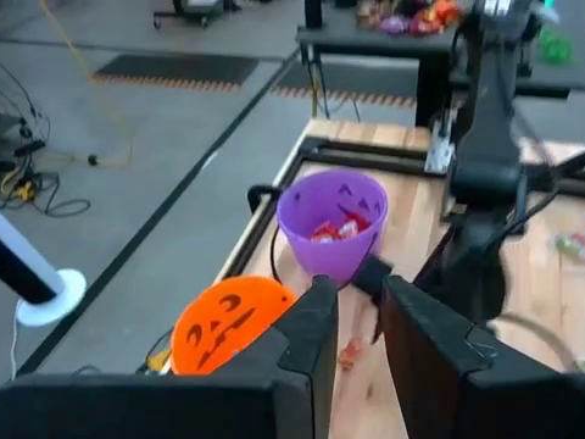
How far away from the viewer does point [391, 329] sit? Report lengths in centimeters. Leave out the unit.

9

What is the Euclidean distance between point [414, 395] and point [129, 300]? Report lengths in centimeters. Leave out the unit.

192

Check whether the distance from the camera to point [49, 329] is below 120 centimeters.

No

